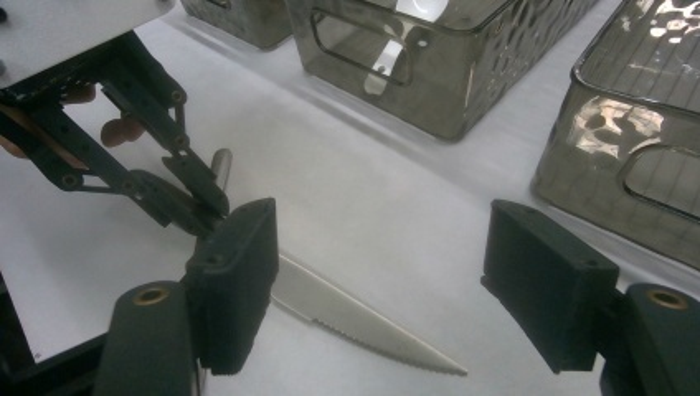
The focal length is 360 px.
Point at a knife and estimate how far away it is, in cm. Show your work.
Pixel: (304, 292)
Endpoints: (356, 342), (375, 310)
Apparent size = sqrt((375 - 356)**2 + (342 - 310)**2) = 37 px
Real size ~ 1.8 cm
Depth = focal length * real size / apparent size = 360 * 1.8 / 37 = 17.5 cm
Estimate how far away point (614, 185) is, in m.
0.159
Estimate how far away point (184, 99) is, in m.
0.181
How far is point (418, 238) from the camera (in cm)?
19.5
